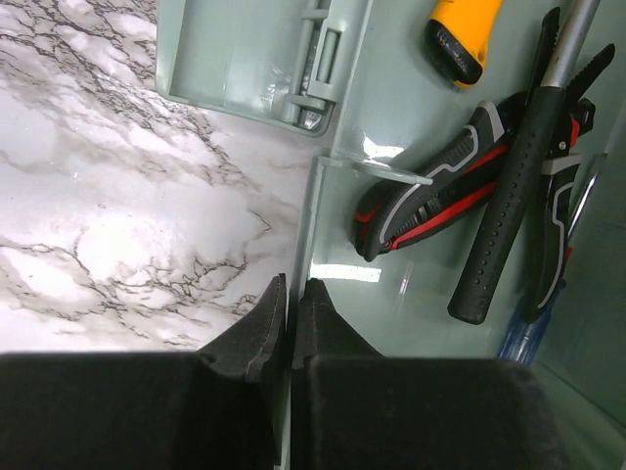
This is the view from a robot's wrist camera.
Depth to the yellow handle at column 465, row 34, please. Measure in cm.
19.2 centimetres
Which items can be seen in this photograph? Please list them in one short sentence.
The photograph shows a pale green container, pliers-like tools with black, grey and red grips, a tool with a black grip and metal shaft, a yellow and black object, a tool with a blue handle, a marble-patterned surface and black gripper fingers.
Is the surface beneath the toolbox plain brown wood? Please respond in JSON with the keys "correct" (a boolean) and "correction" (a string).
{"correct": false, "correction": "The surface is white with dark, marble-like veining."}
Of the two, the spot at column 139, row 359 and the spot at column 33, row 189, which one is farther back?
The spot at column 33, row 189
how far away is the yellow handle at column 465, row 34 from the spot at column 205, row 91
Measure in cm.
13.6 centimetres
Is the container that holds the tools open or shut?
The container is open.
